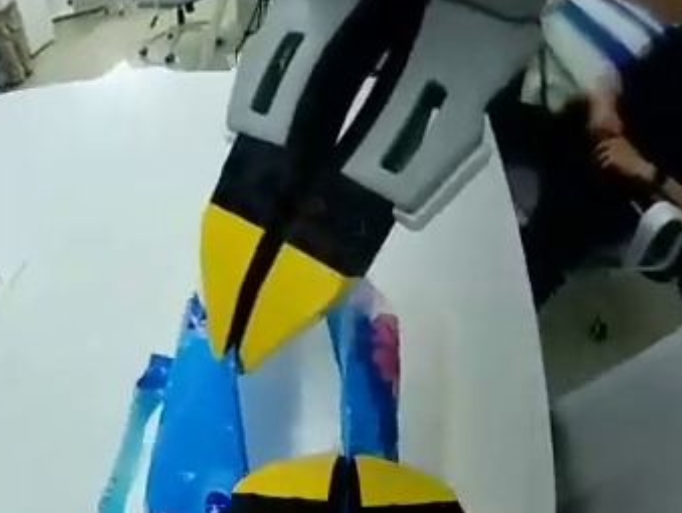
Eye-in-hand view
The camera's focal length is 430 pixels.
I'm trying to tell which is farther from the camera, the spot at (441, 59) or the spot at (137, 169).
spot at (137, 169)
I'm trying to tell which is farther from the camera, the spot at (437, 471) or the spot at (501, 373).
spot at (501, 373)
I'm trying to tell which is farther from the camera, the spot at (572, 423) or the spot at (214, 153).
spot at (214, 153)
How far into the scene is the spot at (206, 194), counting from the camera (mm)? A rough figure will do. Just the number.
475
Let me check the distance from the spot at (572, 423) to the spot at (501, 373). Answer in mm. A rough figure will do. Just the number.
80
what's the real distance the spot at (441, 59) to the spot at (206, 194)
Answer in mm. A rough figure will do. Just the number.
421
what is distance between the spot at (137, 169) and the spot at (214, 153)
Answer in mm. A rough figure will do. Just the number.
105
